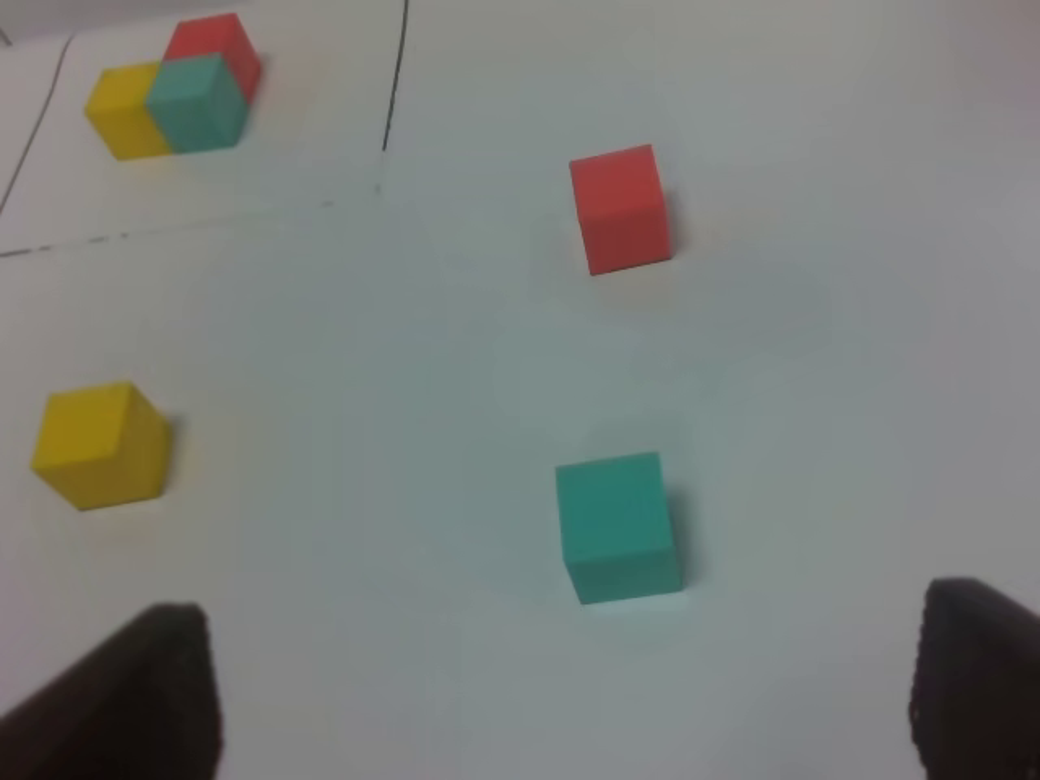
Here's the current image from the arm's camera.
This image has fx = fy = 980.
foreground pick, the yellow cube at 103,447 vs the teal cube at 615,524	the teal cube
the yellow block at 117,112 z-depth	22.7 in
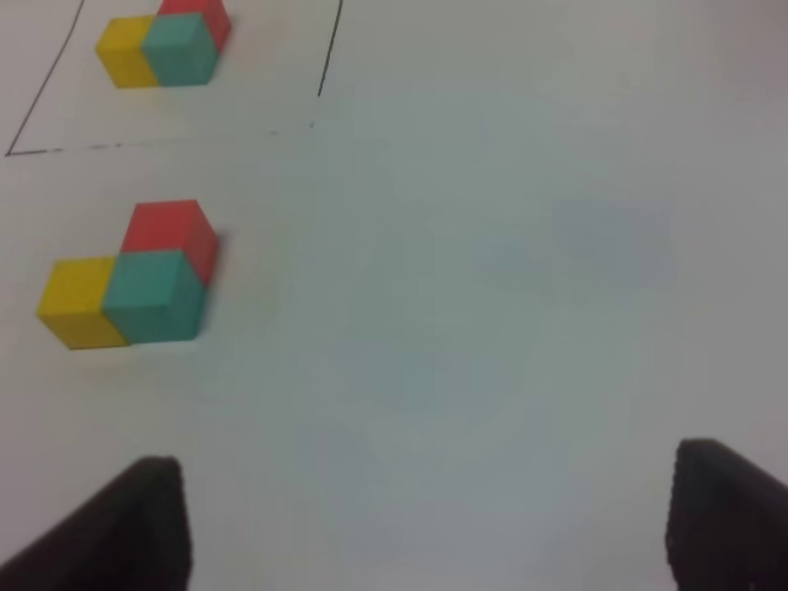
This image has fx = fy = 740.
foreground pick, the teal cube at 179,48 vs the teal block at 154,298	the teal block
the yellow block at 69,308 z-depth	16.3 in
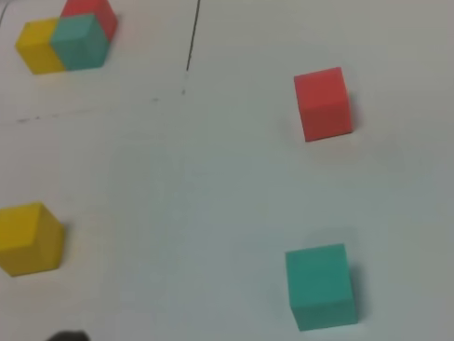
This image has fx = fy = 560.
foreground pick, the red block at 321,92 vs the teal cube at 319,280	the teal cube
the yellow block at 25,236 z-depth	16.2 in
